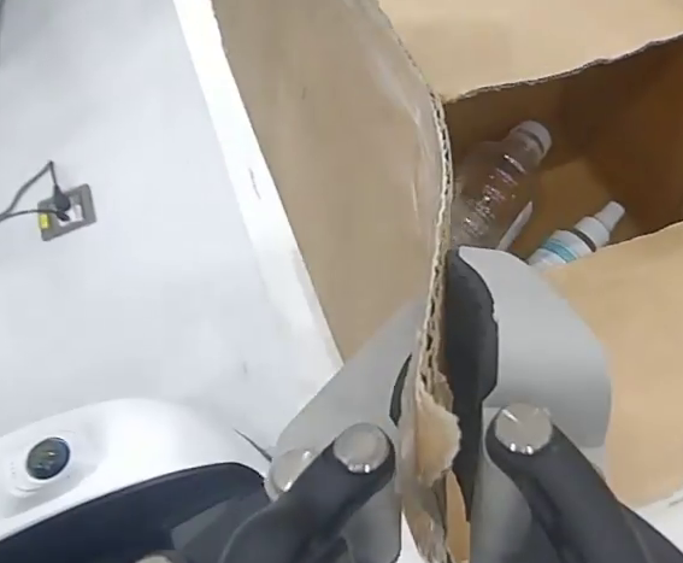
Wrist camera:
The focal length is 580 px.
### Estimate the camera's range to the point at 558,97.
14 inches

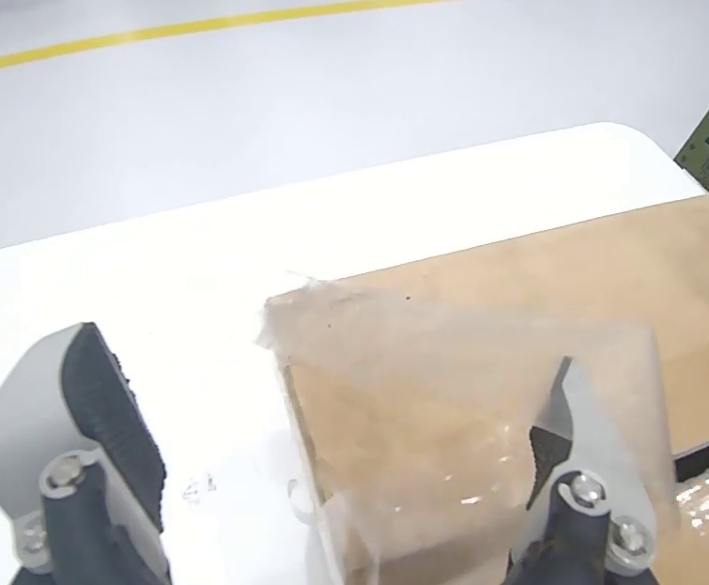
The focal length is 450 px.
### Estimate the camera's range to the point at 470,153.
21 inches

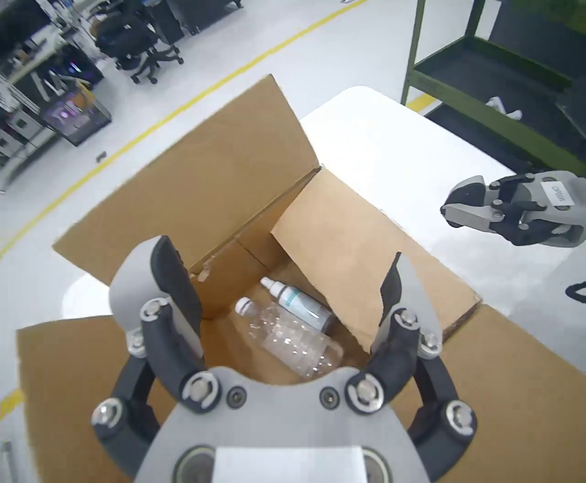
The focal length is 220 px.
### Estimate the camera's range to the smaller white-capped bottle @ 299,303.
14 inches

